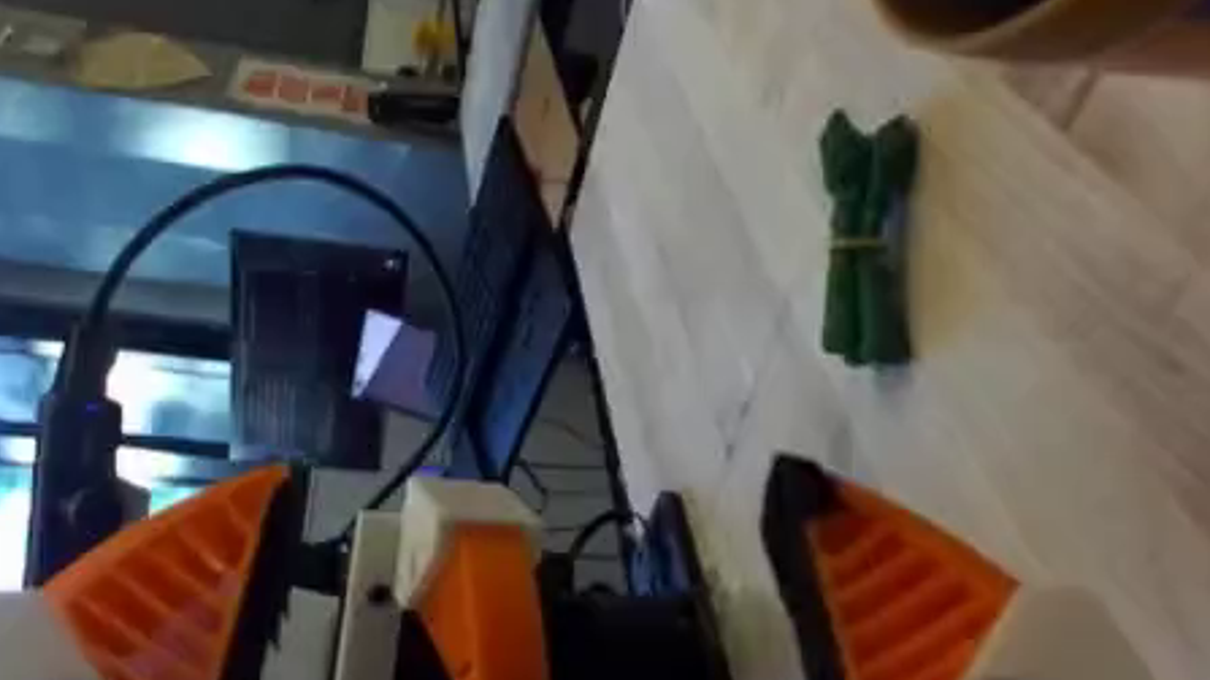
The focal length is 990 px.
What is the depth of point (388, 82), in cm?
354.6
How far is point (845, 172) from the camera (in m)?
0.39
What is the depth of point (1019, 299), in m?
0.32
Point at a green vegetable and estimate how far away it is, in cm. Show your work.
Location: (864, 199)
Endpoints: (868, 134), (868, 367)
Apparent size = 367 - 134 = 233 px
Actual size ~ 9.2 cm
Distance from the camera = focal length * actual size / apparent size = 990 * 9.2 / 233 = 39.1 cm
